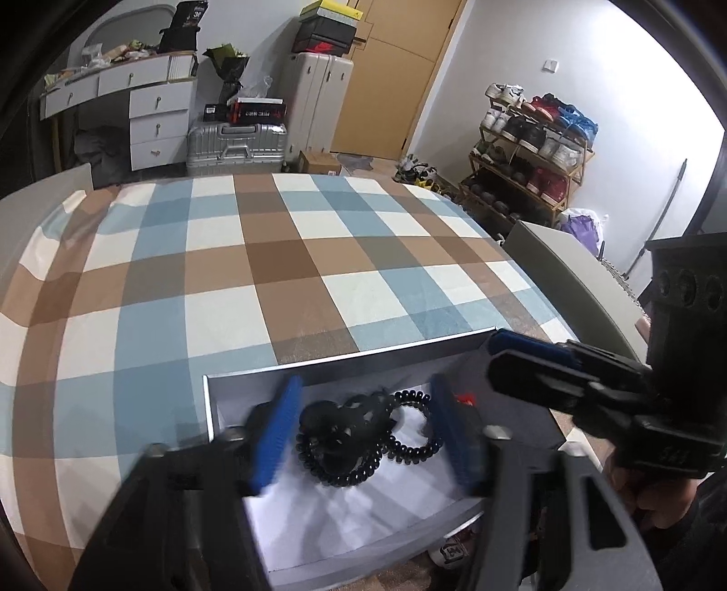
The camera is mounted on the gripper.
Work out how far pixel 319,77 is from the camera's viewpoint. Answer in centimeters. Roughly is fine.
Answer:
105
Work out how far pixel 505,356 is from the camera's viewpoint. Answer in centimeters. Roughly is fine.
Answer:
10
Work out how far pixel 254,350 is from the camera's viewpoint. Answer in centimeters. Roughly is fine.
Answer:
19
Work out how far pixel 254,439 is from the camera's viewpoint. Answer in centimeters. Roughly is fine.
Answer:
7
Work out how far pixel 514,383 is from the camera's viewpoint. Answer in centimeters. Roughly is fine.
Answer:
10
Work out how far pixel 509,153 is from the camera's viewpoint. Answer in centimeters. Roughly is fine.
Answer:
131
